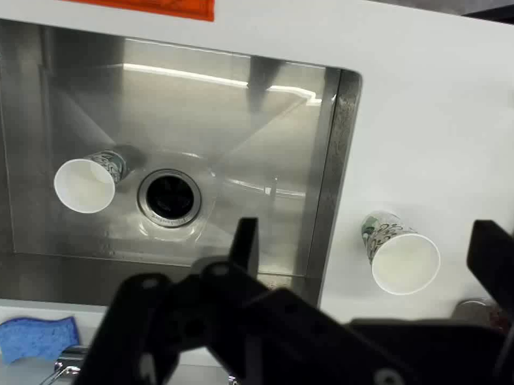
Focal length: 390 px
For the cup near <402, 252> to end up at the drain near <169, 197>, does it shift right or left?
Left
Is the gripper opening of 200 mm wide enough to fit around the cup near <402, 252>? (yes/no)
Yes
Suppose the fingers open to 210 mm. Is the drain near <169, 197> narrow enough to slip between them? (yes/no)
Yes
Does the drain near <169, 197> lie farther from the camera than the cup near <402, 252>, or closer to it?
Farther
